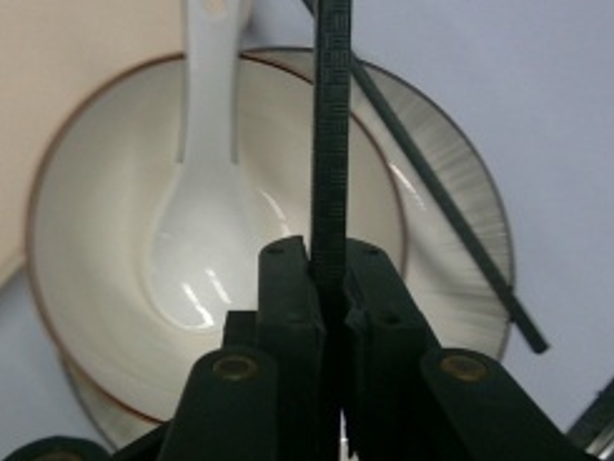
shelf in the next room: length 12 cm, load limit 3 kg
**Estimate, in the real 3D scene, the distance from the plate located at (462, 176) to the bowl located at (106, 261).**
~14.3 centimetres

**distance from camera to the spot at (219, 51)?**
~15.7 centimetres

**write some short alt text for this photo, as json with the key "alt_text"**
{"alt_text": "a dark gripper holding a dark stick above a cream bowl with a white spoon in it"}

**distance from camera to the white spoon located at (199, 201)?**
~18.9 centimetres

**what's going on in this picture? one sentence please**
a dark gripper holds a dark patterned stick over a place setting with a bowl, a spoon and a plate, while another dark stick lies to the right.

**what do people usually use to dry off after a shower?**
a towel

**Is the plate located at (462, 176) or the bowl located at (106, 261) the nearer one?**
the bowl

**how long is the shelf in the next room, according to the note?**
12 cm

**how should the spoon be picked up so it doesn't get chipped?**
grip it gently by the handle and lift it slowly without knocking it against the bowl.

